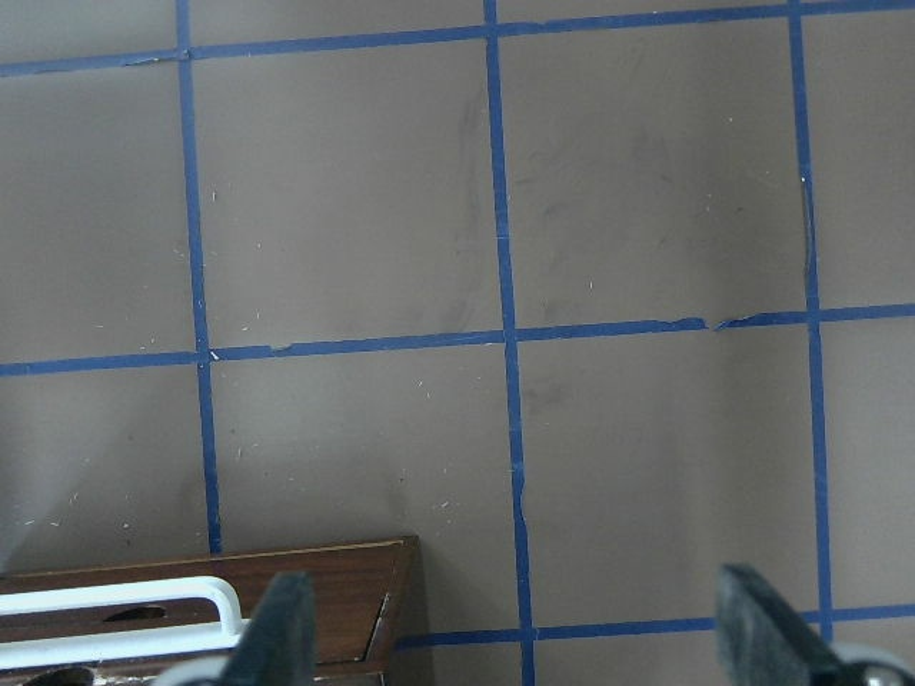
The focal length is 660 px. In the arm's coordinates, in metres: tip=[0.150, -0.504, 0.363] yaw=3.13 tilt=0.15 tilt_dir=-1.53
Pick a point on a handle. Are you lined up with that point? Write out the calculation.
Handle: pixel (220, 635)
Going straight down, the gripper lands at: (484, 437)
Gap right in the image: about -0.155 m
Gap up in the image: about -0.097 m
Image right, in the arm's axes = (cos(yaw), sin(yaw)) = (cos(3.13), sin(3.13)) = (-1.000, 0.012)
Image up, in the arm's axes = (-sin(yaw), cos(yaw)) = (-0.012, -1.000)
Move = gap right * image right + gap up * image up = -0.155 * (-1.000, 0.012) + (-0.097) * (-0.012, -1.000) = (0.156, 0.095) m
New position = tip + move = (0.150, -0.504) + (0.156, 0.095) = (0.306, -0.409) m
Length of the move = sqrt(0.156^2 + 0.095^2) = 0.183 m
Lined up (within 0.02 m)? 0.183 >= 0.02, so no
